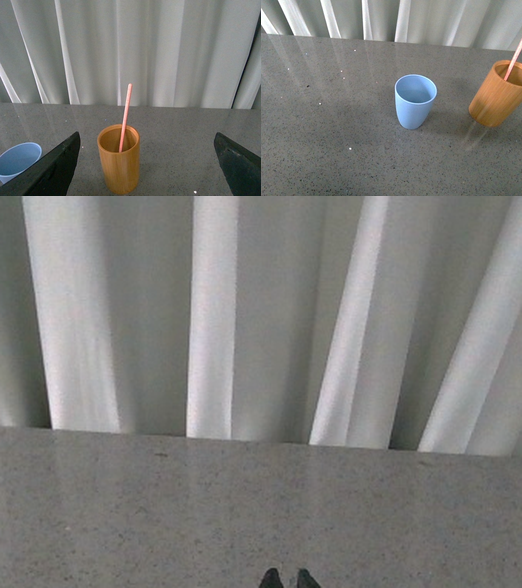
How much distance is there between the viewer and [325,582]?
0.479 metres

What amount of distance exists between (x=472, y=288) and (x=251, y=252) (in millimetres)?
218

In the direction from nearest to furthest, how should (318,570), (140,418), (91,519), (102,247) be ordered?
(318,570), (91,519), (102,247), (140,418)

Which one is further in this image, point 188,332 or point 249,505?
point 188,332

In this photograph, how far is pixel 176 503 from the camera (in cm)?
56.0

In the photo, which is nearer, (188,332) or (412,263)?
(412,263)

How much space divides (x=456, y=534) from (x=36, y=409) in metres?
0.469

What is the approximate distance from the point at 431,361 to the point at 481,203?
0.157 metres

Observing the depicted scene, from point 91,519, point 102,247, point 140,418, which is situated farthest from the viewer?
point 140,418

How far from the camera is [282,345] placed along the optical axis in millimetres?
645

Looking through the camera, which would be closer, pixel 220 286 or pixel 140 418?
pixel 220 286

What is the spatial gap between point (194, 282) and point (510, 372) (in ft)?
1.070

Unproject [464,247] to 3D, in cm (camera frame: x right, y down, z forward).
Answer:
(19.1, -13.4, 61.2)

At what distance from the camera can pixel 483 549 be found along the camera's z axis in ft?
1.746

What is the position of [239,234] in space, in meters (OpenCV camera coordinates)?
(-0.020, -0.135, 0.555)

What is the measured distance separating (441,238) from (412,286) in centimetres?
5.1

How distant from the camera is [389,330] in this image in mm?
607

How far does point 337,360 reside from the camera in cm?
62.1

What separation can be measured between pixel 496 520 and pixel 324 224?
319mm

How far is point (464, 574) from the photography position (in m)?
0.499

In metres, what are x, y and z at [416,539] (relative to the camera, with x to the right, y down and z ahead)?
(0.136, 0.129, 0.536)

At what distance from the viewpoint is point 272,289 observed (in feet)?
1.986

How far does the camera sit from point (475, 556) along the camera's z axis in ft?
1.714
